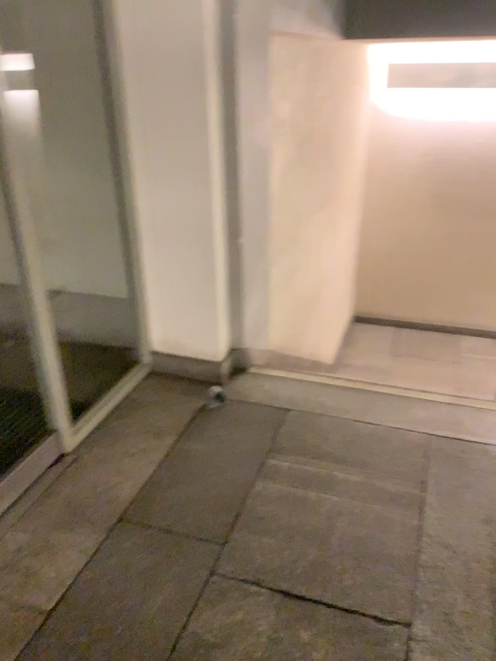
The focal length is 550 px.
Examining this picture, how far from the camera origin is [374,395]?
2402 mm

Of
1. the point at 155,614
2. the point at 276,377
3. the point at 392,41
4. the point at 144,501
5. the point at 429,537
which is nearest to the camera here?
the point at 155,614

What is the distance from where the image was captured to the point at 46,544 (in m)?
1.70

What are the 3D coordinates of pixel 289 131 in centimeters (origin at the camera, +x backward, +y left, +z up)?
(-257, -20, 89)

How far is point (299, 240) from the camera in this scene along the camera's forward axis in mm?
2855

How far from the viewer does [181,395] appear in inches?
97.0

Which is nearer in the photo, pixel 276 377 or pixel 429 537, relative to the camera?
pixel 429 537

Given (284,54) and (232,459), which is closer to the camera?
(232,459)

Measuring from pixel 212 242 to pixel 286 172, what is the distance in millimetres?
587

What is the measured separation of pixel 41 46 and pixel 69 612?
2.18 m

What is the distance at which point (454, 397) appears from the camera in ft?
7.76

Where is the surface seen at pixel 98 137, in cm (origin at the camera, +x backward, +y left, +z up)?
(-242, 65, 82)

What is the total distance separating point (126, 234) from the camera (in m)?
2.55

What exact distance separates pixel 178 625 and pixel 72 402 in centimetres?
118

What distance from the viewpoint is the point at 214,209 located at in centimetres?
229

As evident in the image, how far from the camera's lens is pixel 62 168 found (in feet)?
8.12

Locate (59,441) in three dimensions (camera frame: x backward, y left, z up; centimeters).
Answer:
(-206, 70, -44)

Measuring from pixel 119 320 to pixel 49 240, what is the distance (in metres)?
0.51

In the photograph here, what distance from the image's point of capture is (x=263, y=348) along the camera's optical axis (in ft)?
9.84

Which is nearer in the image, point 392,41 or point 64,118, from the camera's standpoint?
point 64,118

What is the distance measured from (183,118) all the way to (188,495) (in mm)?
1406

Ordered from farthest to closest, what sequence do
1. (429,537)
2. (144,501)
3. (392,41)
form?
(392,41), (144,501), (429,537)

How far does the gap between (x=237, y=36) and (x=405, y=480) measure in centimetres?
174
